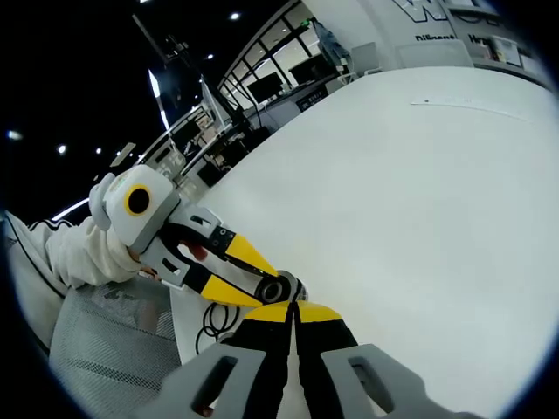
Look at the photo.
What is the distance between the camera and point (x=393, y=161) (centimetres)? 18.6 cm
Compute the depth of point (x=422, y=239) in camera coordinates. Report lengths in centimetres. 11.2 cm
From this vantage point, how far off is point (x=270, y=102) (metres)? 2.240 m
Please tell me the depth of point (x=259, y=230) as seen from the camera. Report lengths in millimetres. 234 mm
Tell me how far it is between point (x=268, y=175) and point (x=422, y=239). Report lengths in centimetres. 29.1 cm
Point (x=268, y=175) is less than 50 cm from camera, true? yes
